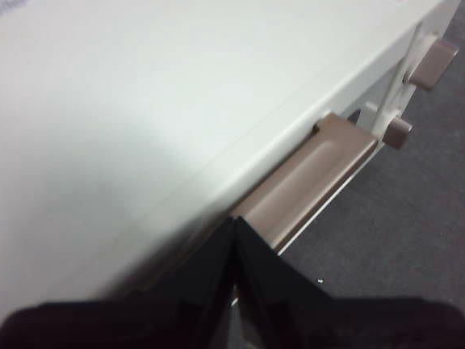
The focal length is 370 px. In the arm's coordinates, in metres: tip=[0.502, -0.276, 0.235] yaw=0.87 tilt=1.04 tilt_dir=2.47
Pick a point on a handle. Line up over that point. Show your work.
Handle: pixel (308, 180)
Spot straight below the gripper: (237, 252)
Offset right in the image ≈ 0.031 m
Offset up in the image ≈ 0.038 m
Image right, in the arm's axes = (cos(yaw), sin(yaw)) = (cos(0.87), sin(0.87)) = (0.645, 0.764)
Image up, in the arm's axes = (-sin(yaw), cos(yaw)) = (-0.764, 0.645)
Move = offset right × image right + offset up × image up = 0.031 × (0.645, 0.764) + 0.038 × (-0.764, 0.645) = (-0.009, 0.048) m
Goal = tip + move = (0.502, -0.276) + (-0.009, 0.048) = (0.493, -0.228) m
Distance to move = √((-0.009)² + 0.048²) = 0.049 m
Already lined up (within 0.02 m)? 0.049 ≥ 0.02, so no
